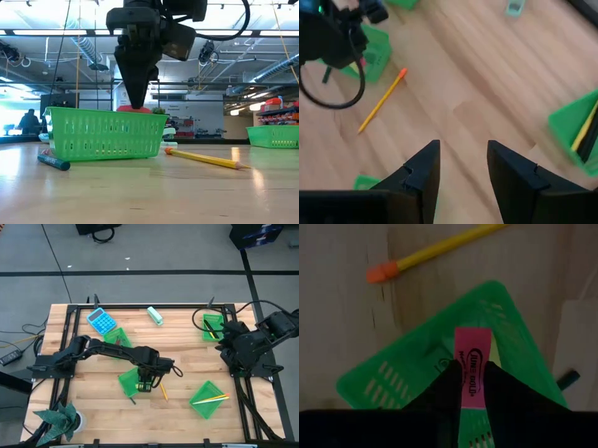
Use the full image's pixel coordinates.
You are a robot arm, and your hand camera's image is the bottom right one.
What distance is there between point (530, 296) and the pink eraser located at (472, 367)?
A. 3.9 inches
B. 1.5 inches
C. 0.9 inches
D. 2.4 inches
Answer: A
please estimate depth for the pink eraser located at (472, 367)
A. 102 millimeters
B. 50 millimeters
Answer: A
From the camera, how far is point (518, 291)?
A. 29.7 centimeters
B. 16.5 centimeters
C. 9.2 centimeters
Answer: B
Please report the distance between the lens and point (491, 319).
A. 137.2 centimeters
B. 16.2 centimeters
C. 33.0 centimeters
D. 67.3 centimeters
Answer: B
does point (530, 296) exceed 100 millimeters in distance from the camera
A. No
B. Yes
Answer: B
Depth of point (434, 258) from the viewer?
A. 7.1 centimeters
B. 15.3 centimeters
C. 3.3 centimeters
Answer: B
